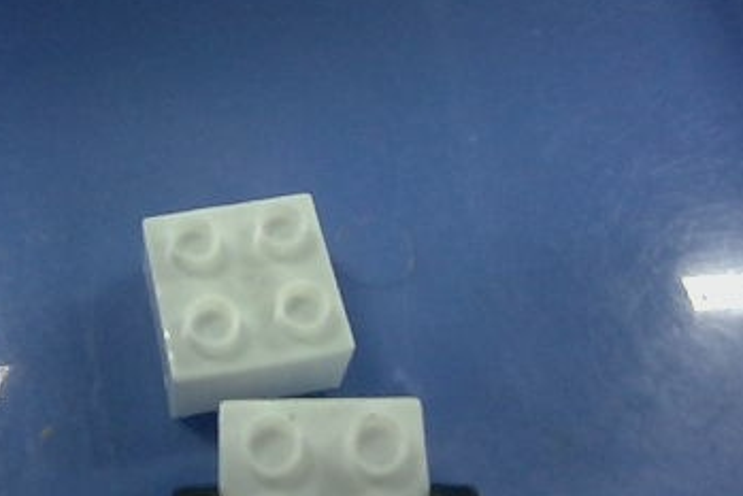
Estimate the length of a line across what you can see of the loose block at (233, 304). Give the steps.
Physical span ≈ 3.2 cm
Edge pixels: (158, 318), (338, 286)
Span in pixels = √((338 − 158)² + (318 − 286)²) = 183 px
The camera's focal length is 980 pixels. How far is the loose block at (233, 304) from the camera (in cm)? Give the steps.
Depth = focal length × physical span ÷ span in pixels = 980 × 3.2 ÷ 183 = 17.1 cm
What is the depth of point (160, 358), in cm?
18.6
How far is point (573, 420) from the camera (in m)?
0.18
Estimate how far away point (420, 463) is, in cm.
14.8
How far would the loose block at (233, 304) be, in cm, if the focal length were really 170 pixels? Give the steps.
Depth = focal length × physical span ÷ span in pixels = 170 × 3.2 ÷ 183 = 3.0 cm
